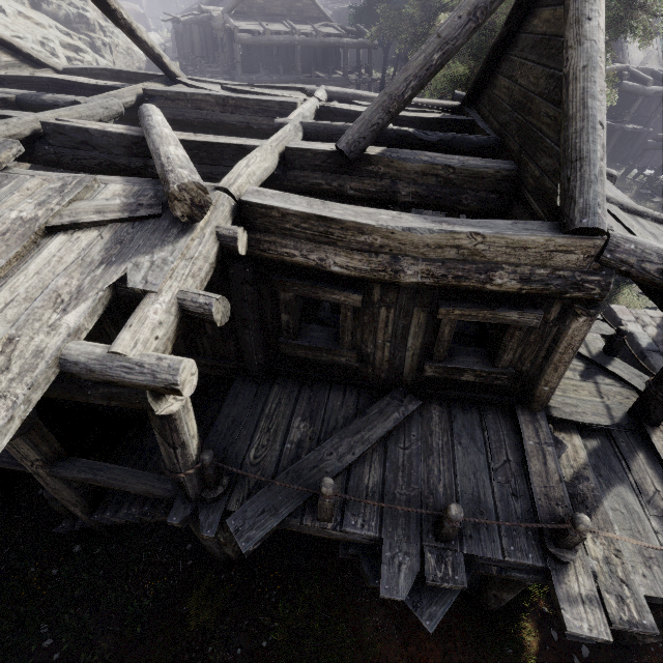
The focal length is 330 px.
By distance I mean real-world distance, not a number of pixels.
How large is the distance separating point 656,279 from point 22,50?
16589mm

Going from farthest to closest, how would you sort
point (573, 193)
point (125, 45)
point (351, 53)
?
point (351, 53) → point (125, 45) → point (573, 193)

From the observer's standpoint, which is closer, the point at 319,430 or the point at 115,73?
the point at 319,430

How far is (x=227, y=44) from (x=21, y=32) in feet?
40.5

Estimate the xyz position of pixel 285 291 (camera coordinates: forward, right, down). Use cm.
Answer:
(491, -68, -59)

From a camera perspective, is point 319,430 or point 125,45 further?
point 125,45

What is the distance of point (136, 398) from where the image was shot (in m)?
3.18

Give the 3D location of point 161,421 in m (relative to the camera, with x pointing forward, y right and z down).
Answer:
(3.46, -1.78, 0.93)

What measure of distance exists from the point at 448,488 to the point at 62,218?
591 centimetres

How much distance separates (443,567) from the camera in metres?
4.09

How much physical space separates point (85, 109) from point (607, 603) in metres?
12.3

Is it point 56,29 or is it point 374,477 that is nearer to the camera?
point 374,477

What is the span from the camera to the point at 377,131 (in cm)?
554

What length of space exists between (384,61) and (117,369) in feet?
148

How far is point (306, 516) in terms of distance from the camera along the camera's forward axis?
441 centimetres

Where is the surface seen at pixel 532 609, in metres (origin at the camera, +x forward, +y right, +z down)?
(6.11, 3.71, 5.13)

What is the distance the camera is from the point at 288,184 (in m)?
6.29

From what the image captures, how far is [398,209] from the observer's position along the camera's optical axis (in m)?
6.27

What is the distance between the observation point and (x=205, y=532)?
4203mm

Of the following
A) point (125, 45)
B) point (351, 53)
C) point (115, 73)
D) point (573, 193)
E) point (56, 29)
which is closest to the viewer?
point (573, 193)

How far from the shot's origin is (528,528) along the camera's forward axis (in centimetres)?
445

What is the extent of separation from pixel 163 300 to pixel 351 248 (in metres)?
2.32

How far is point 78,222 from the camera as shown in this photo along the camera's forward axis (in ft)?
11.9
